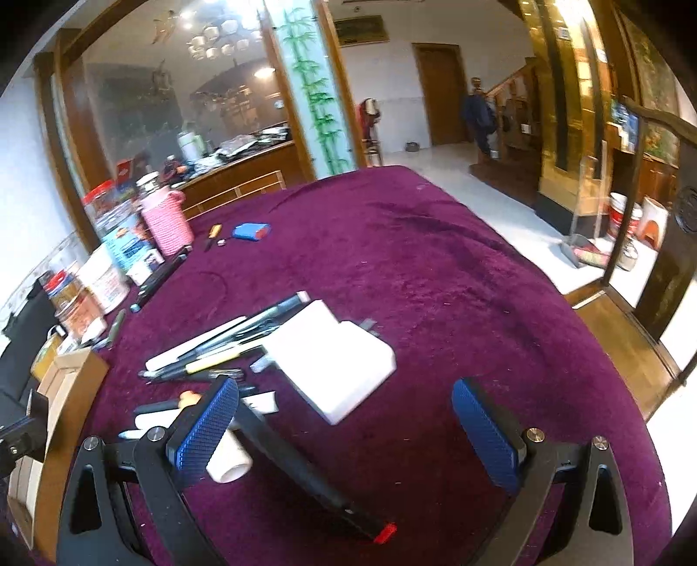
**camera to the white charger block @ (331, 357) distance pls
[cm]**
Its depth is about 16.5 cm.

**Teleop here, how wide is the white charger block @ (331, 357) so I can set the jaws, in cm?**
roughly 7.4 cm

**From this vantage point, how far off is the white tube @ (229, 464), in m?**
About 0.124 m from the camera.

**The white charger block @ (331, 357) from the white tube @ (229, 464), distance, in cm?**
approx 9.4 cm

